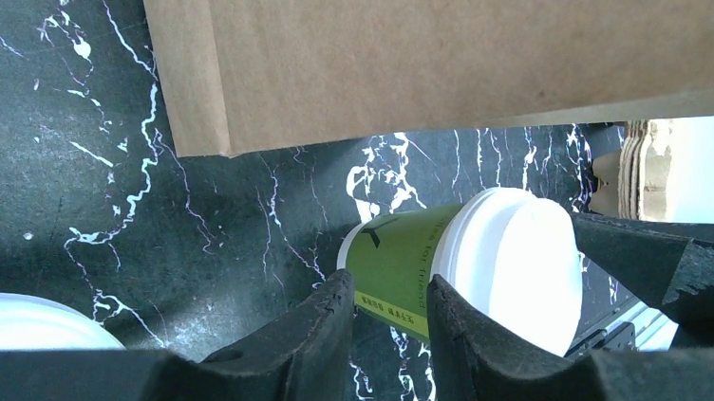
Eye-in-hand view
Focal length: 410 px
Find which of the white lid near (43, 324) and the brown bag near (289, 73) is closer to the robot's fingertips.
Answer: the brown bag
